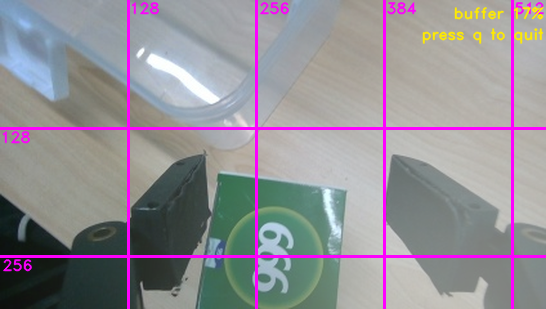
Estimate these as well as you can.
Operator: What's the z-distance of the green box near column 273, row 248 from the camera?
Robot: 150 mm.
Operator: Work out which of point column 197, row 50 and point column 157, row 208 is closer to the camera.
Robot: Point column 157, row 208.
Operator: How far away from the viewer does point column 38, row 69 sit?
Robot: 190 mm.
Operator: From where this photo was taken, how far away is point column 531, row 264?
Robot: 53 mm.
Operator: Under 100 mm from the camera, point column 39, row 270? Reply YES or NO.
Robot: NO.
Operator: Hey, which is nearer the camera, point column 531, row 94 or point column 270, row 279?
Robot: Point column 270, row 279.
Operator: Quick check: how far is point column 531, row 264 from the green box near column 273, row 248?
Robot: 112 mm.
